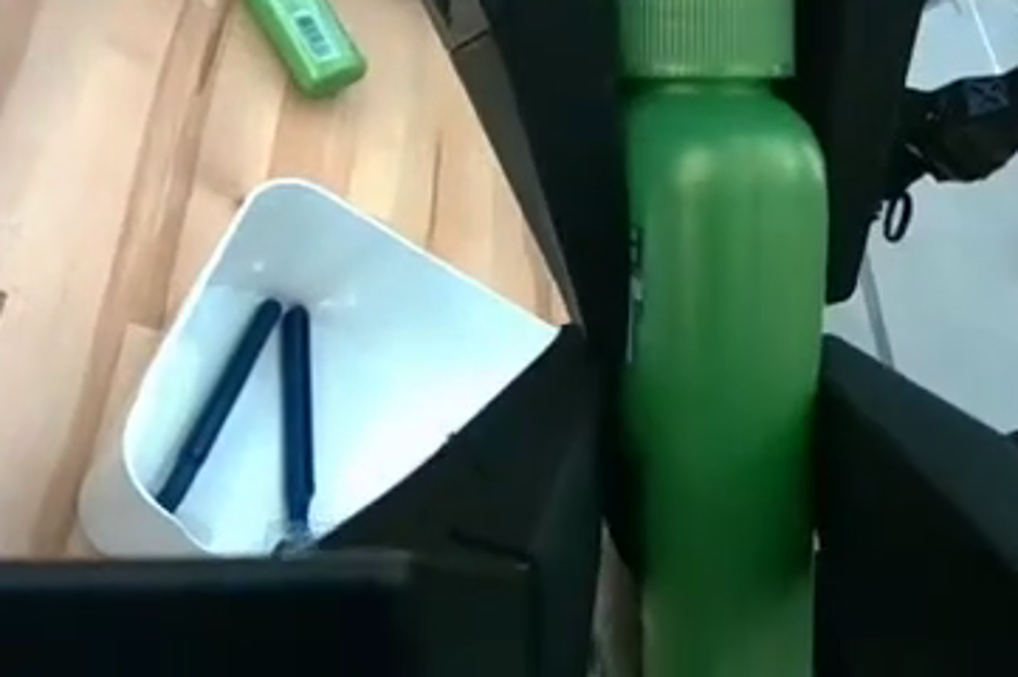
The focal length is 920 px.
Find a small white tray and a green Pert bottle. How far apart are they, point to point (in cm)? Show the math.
Small white tray: at (427, 342), depth ≈ 44.2 cm
Green Pert bottle: at (728, 162), depth ≈ 8.6 cm
Offset in the image plane ≈ 12.4 cm
Depth offset = 44.2 − 8.6 = 35.6 cm
Total distance = √(offset in the image plane² + depth offset²) = √(12.4² + 35.6²) = 37.7 cm
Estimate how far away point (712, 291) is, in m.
0.09
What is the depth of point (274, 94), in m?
0.47
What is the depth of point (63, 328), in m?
0.35
